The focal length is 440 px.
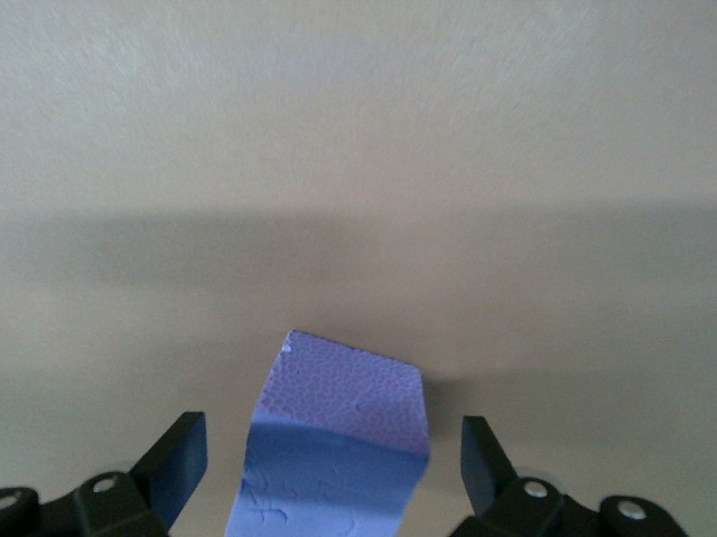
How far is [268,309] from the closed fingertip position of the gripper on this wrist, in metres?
0.059

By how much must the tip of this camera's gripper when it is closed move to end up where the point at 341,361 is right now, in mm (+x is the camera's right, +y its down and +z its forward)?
(2, -27, 10)

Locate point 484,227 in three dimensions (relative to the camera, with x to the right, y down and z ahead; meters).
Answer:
(0.048, -0.018, 0.170)

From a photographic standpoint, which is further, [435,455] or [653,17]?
[435,455]

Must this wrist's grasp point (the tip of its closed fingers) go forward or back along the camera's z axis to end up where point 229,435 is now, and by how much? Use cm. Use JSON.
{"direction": "forward", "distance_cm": 4.1}

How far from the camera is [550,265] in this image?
6.84 inches

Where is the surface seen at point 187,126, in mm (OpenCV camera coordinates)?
(-66, -56, 165)

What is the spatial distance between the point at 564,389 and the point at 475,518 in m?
0.122

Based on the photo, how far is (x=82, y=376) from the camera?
20.0 cm

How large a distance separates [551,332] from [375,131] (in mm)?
110

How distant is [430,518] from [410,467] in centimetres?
9.7

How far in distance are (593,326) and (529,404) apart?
4.5 cm

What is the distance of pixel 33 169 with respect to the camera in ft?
0.566

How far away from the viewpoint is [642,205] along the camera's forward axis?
0.165 metres

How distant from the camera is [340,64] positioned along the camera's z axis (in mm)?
155

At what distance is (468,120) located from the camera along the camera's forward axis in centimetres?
15.9

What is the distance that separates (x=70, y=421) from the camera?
208mm

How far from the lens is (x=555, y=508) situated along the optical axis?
3.84 inches

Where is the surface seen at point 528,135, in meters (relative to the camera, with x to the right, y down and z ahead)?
(0.061, -0.051, 0.159)

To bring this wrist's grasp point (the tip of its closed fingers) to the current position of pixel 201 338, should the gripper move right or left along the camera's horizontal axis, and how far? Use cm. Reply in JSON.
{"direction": "left", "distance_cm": 6.1}

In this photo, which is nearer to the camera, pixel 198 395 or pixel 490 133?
pixel 490 133

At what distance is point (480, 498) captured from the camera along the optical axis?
12.5 cm

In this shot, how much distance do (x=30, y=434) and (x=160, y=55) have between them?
0.190m

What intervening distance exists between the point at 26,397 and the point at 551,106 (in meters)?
0.263

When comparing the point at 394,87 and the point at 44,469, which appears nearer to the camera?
the point at 394,87
